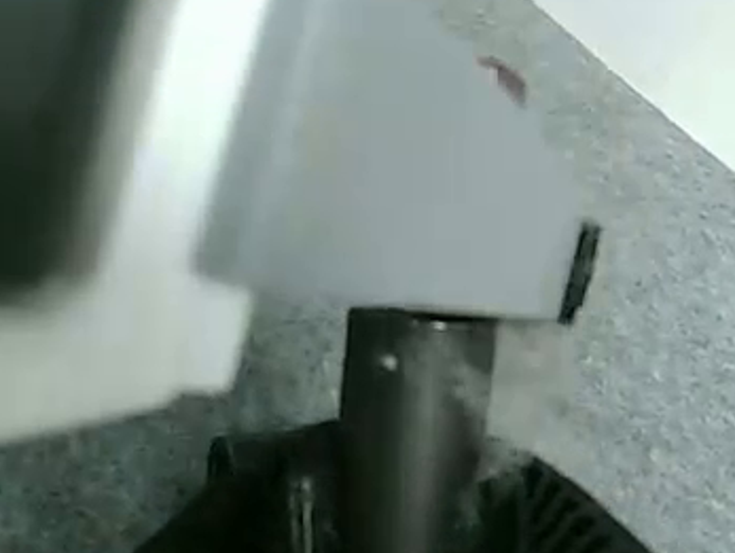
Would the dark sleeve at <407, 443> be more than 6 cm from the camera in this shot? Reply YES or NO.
YES
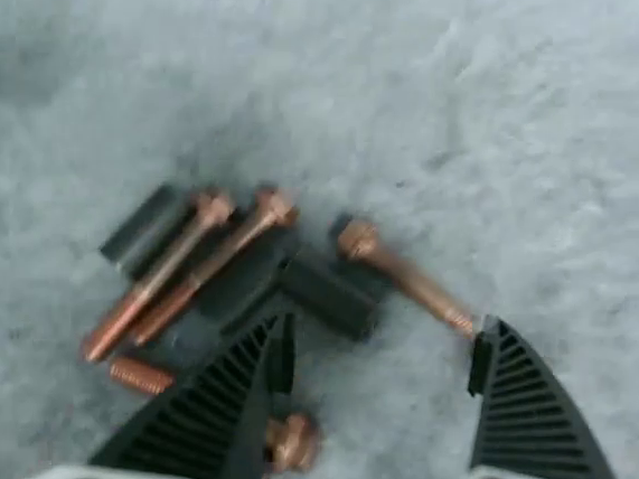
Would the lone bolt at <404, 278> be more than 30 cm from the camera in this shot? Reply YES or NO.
NO
